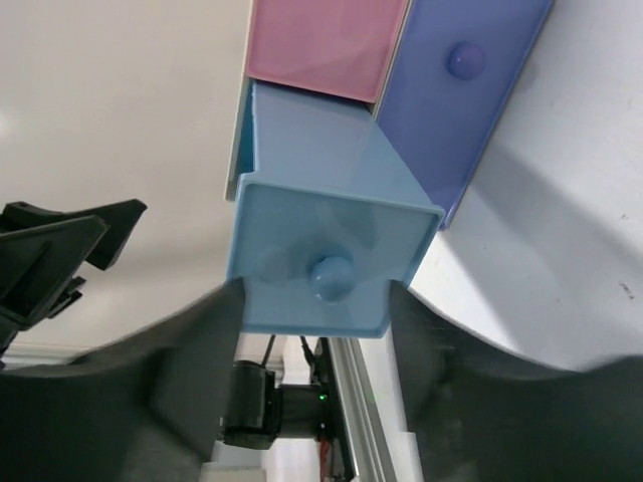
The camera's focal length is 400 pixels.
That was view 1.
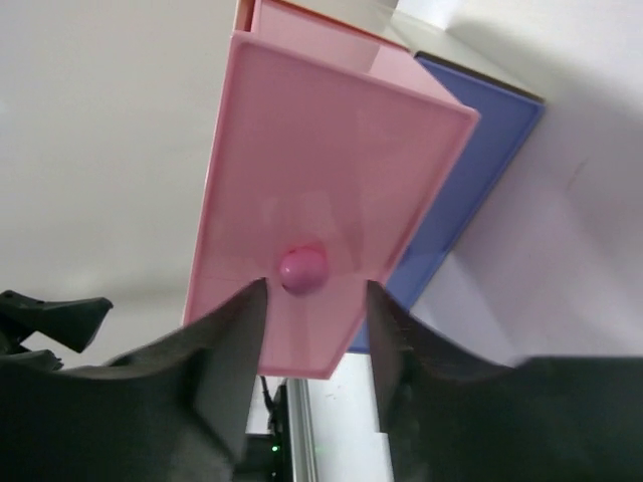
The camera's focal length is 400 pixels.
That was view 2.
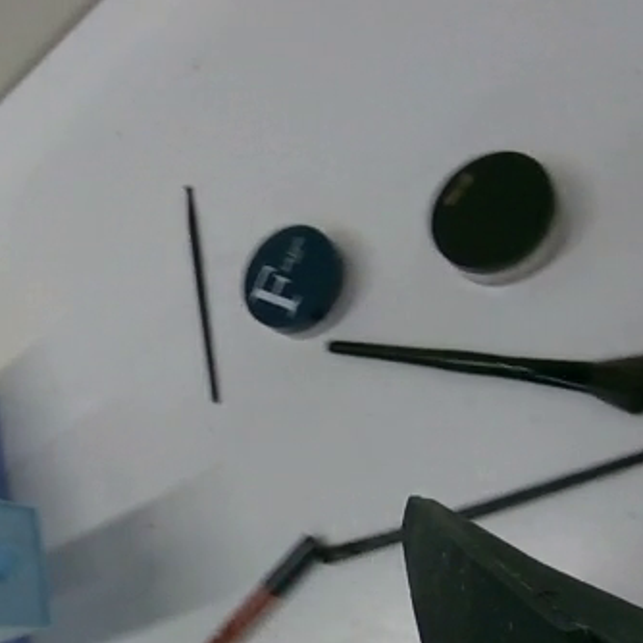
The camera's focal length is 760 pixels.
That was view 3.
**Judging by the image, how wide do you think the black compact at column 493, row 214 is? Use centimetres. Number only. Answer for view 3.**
6.1

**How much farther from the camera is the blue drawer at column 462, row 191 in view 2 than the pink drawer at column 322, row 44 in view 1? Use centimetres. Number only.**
3.6

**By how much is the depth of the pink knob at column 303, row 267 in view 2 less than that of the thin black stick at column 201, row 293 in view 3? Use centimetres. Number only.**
36.7

